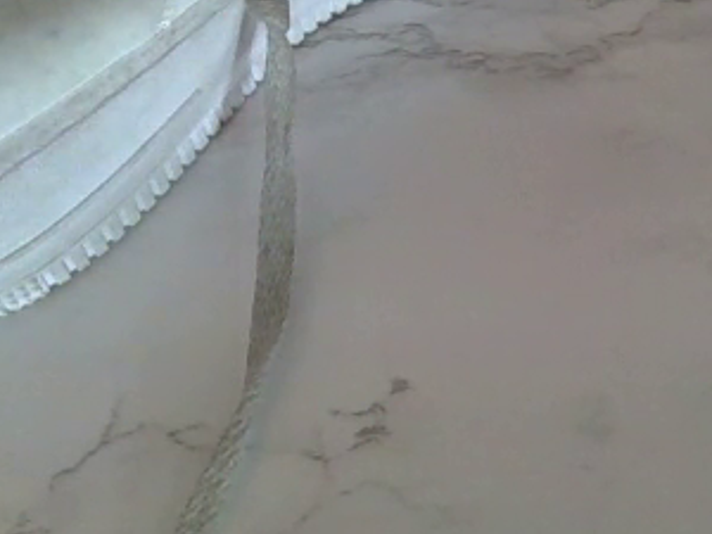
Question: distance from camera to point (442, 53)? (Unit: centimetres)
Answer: About 22.6 centimetres

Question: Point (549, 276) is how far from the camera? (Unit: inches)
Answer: About 7.4 inches

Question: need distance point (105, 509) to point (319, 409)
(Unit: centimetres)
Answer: About 4.1 centimetres

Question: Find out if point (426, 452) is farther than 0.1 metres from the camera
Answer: Yes

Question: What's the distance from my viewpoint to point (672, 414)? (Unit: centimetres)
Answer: About 16.8 centimetres

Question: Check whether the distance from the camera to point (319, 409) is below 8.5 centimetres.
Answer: No

